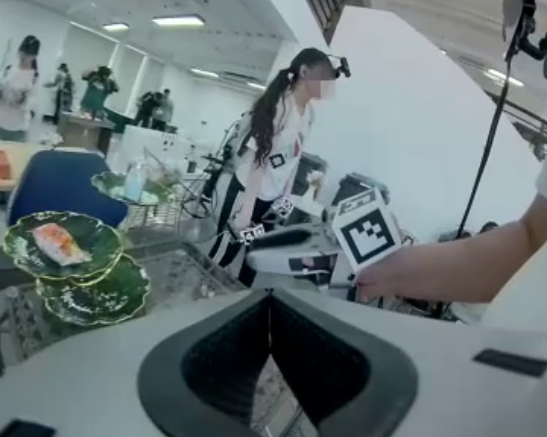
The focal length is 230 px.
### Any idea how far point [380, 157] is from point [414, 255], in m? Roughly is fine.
3.1 m

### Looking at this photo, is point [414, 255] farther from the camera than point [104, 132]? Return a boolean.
false

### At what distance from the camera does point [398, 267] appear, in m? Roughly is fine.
0.3 m

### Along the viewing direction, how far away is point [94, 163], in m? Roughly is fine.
0.7 m

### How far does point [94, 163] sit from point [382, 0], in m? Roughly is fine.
6.8 m

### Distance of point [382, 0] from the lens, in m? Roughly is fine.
3.8 m

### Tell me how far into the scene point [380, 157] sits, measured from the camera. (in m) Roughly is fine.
3.0 m

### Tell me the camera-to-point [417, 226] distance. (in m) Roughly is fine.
2.9 m

